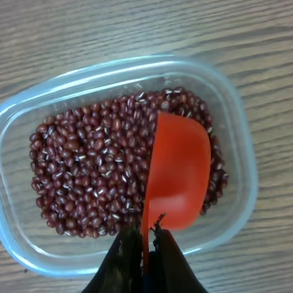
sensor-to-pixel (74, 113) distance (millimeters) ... 181
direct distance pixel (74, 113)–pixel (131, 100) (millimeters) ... 40
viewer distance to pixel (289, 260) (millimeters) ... 227
